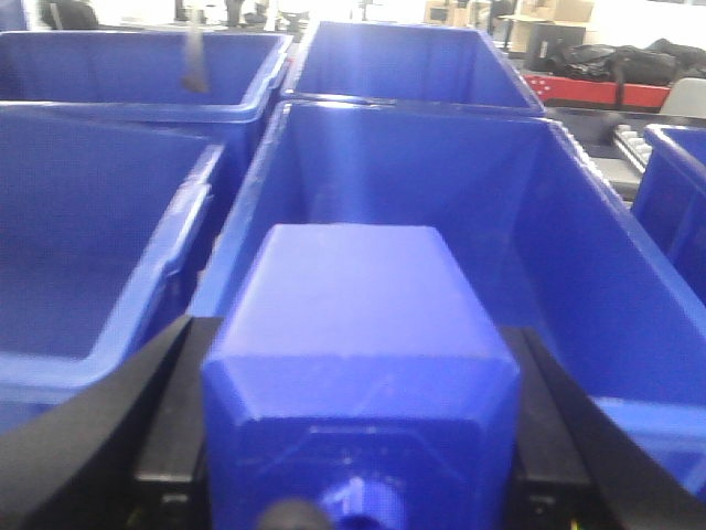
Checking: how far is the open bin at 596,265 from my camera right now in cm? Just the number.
51.6
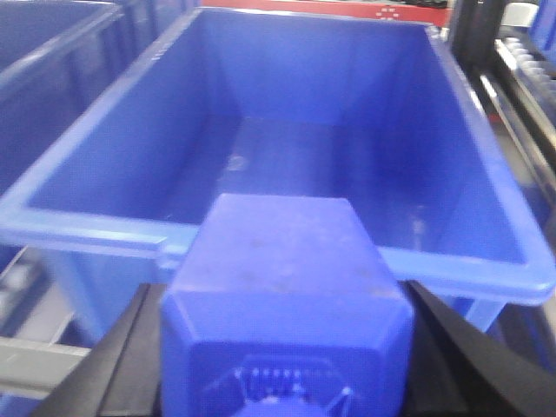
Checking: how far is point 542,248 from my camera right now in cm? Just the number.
26.2
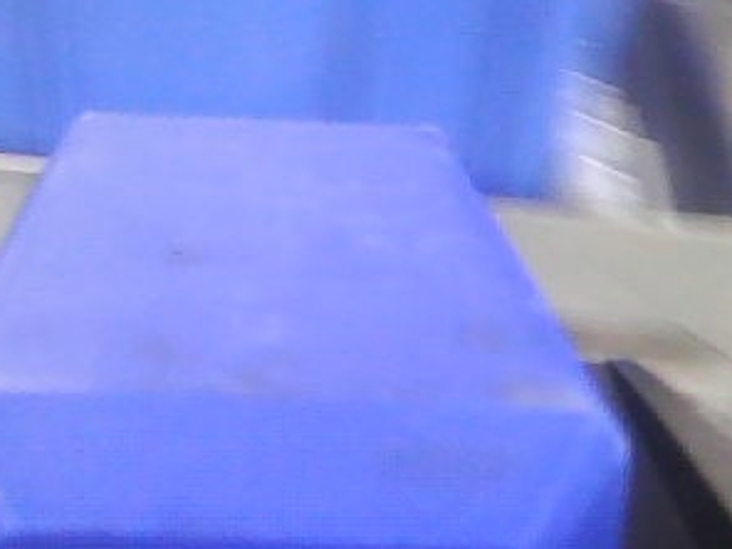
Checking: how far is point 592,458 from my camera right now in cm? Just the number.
7.7
